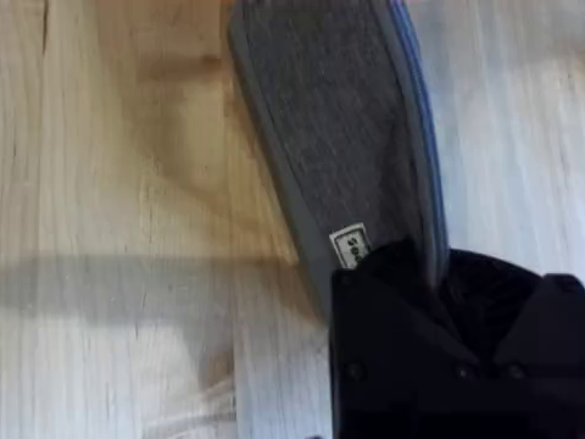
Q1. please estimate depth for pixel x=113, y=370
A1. 22.5 cm.

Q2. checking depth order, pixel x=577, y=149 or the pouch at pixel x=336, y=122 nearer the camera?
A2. The pouch at pixel x=336, y=122.

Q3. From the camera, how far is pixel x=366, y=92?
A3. 19.3 cm.

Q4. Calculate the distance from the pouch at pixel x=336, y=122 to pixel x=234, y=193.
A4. 8.0 cm.

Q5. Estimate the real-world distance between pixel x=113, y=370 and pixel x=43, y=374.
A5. 3.1 cm.

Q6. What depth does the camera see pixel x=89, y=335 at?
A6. 22.5 cm.

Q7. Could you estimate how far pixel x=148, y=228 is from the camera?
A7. 24.1 cm.

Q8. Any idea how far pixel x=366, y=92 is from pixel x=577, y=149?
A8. 23.1 cm.

